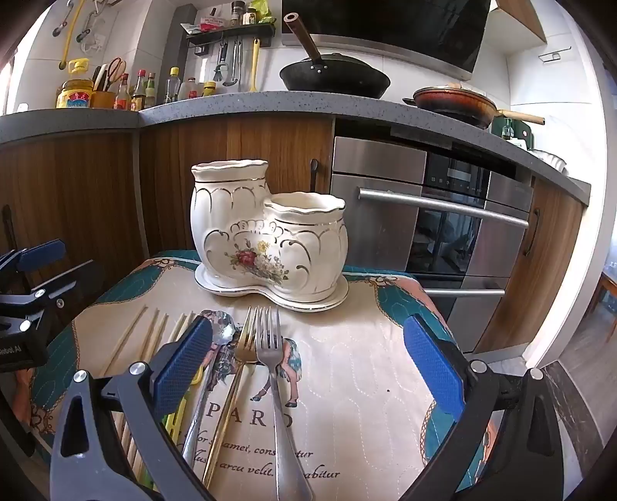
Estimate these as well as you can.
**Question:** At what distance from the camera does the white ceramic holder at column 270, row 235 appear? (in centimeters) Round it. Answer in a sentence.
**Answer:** Relative to the camera, the white ceramic holder at column 270, row 235 sits at a depth of 22 cm.

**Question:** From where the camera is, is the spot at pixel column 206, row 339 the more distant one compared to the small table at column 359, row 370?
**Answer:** no

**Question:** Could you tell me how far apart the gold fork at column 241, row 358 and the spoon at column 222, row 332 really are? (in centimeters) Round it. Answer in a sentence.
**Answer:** As the crow flies, the gold fork at column 241, row 358 to the spoon at column 222, row 332 is 4 cm.

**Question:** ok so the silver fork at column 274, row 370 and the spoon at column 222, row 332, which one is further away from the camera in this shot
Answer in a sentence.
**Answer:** Of the silver fork at column 274, row 370 and the spoon at column 222, row 332, the camera is farther from the spoon.

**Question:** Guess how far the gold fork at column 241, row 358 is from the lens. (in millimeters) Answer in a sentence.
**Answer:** The distance between the lens and the gold fork at column 241, row 358 is 188 mm.

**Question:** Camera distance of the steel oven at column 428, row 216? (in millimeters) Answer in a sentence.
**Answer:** Looking through the camera, the steel oven at column 428, row 216 is about 481 mm away.

